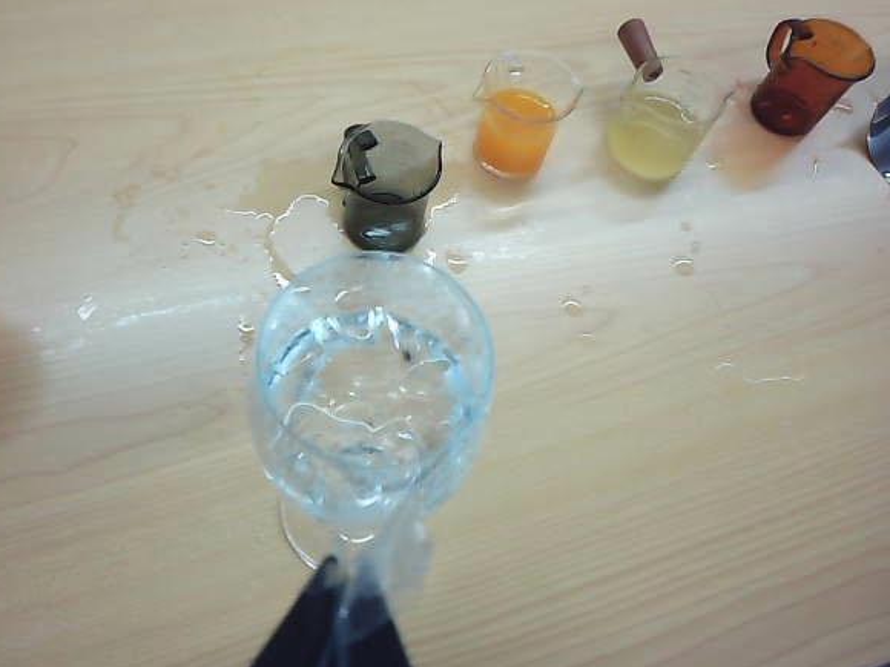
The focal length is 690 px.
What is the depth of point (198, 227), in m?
0.43
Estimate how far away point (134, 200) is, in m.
0.43
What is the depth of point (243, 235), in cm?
43.1
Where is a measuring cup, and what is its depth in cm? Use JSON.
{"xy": [817, 55], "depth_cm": 47.4}
